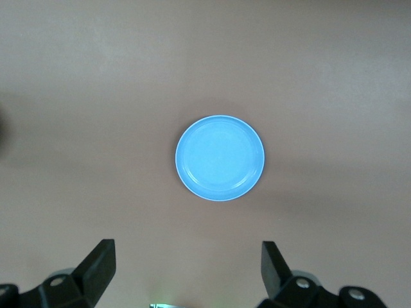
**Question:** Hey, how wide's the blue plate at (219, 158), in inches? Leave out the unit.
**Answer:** 7.9

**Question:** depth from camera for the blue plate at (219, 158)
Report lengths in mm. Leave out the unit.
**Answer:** 566

